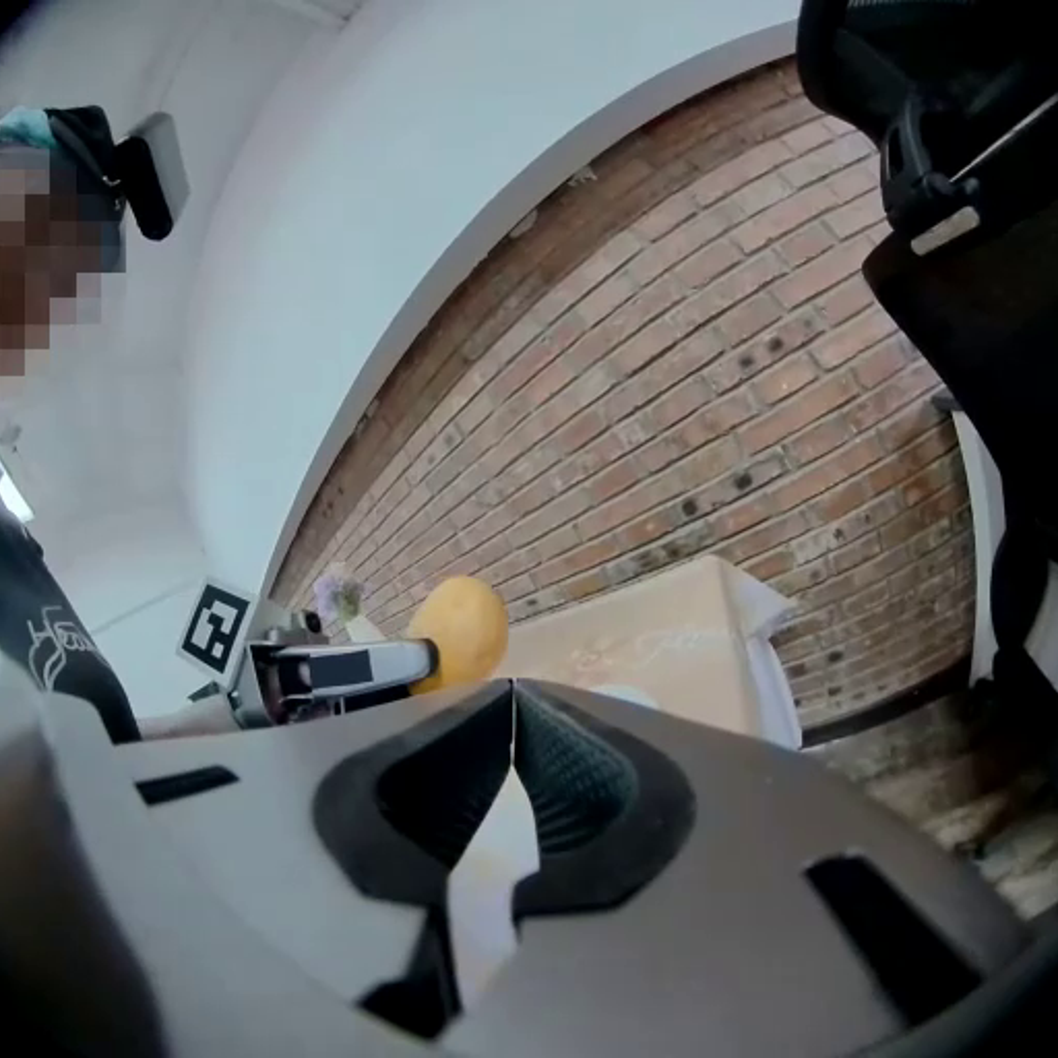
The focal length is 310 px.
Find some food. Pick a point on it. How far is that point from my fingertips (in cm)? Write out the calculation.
Where the fingertips would meet: pixel (492, 675), depth ≈ 10.7 cm
Food: pixel (457, 629), depth ≈ 19.4 cm
Ahead = object depth − fingertip depth = 19.4 − 10.7 = 8.7 cm
Right of the fingertips ≈ -2.8 cm
Down from the fingertips ≈ 1.2 cm
Distance = √(ahead² + right² + down²) = √(8.7² + (-2.8)² + 1.2²) = 9.2 cm
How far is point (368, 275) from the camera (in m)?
0.543
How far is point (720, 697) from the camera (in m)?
0.214
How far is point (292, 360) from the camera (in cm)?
75.8
